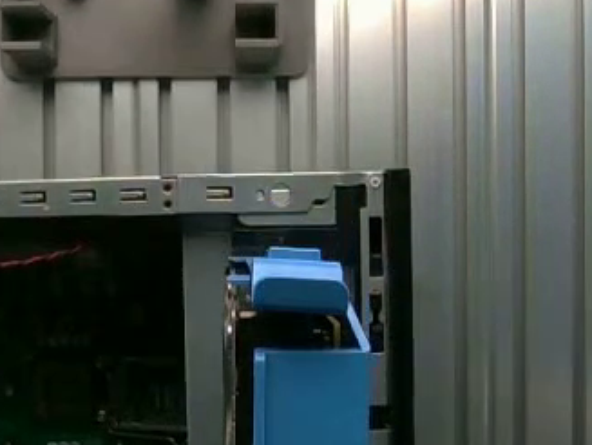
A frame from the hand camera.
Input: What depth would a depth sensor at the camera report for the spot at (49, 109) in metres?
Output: The depth is 0.471 metres.
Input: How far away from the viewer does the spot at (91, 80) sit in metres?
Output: It's roughly 0.472 metres from the lens.
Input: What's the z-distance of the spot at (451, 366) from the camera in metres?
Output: 0.490 metres, roughly.
